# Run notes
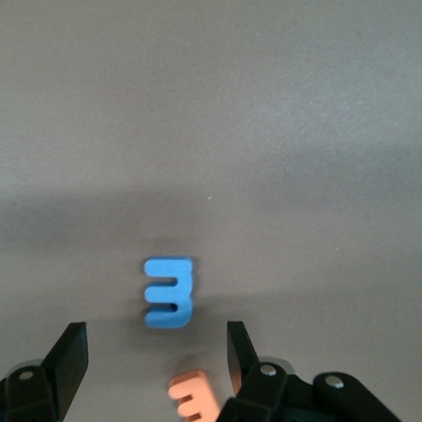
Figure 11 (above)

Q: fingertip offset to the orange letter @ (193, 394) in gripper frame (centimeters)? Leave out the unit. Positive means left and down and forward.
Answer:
[-1.9, +3.8, +1.1]
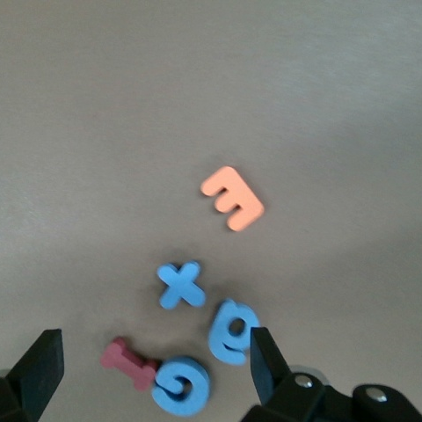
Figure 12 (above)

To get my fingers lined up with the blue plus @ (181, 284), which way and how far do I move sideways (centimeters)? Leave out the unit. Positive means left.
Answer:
-1.3
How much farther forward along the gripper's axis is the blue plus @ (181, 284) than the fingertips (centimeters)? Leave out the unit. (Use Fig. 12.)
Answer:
2.7
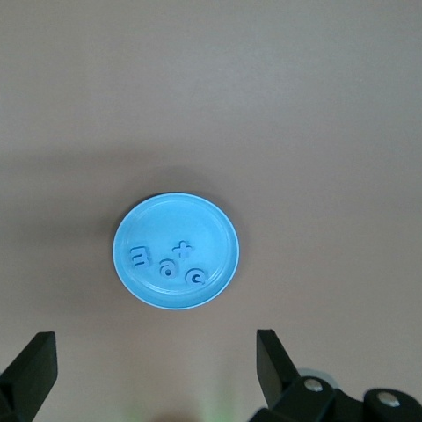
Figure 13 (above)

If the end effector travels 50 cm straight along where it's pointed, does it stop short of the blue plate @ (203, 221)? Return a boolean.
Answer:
False
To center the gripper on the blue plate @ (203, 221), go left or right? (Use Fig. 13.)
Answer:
right
